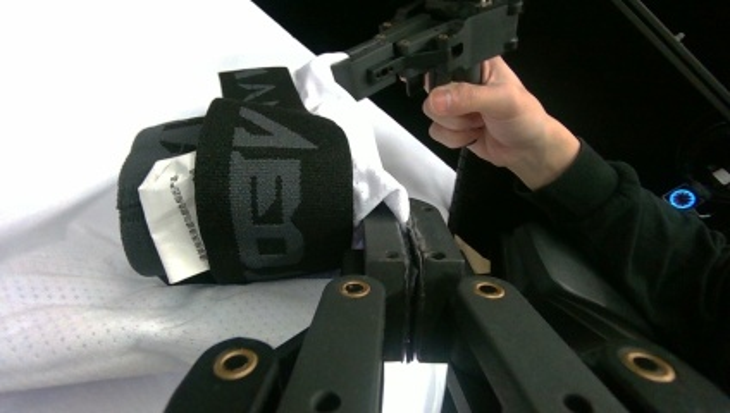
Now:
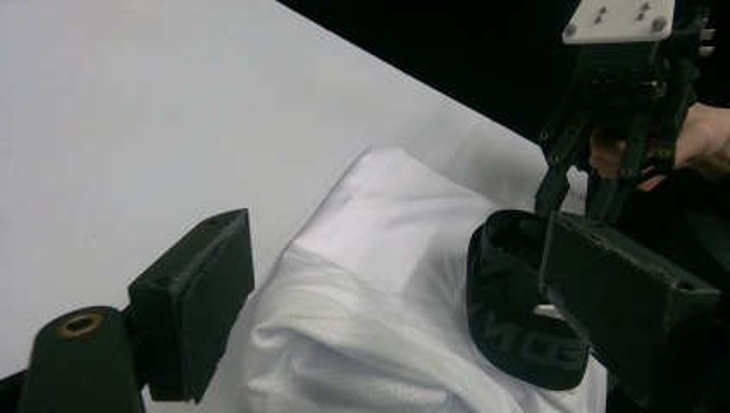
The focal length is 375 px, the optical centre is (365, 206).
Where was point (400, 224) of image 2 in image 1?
hidden
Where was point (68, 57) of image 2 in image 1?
out of view
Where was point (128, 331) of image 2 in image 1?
on the gripper
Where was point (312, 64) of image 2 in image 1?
out of view
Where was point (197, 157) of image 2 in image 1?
out of view
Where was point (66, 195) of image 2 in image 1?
out of view
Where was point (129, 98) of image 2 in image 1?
out of view
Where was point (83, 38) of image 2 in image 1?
out of view
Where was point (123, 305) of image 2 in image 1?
out of view
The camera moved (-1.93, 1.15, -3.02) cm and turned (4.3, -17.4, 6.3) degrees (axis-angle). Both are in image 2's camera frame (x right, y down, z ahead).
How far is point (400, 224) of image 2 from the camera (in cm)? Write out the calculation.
In image 1: hidden, so can't triangulate
Depth ≈ 25.9 cm
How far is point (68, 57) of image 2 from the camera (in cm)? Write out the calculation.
In image 1: out of view, so can't triangulate
Depth ≈ 26.9 cm
